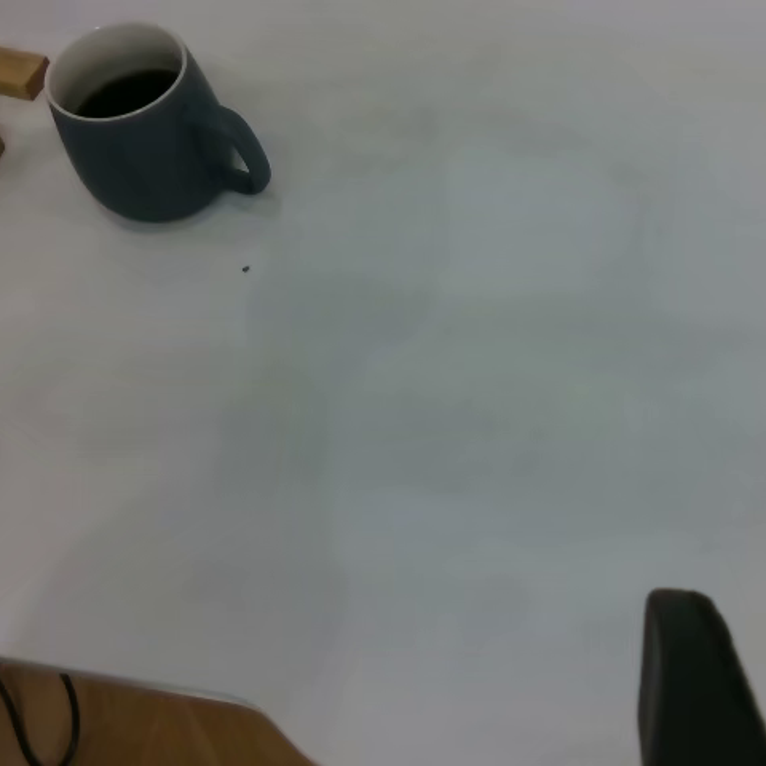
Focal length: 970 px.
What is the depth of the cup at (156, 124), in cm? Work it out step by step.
Real span ≈ 9.8 cm
Edge pixels: (83, 179), (208, 85)
Apparent span = sqrt((208 - 83)^2 + (179 - 85)^2) = 156 px
Distance = focal length * real span / apparent span = 970 * 9.8 / 156 = 60.9 cm
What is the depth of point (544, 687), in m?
0.462
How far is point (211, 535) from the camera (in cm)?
50.9
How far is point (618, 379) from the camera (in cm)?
54.6
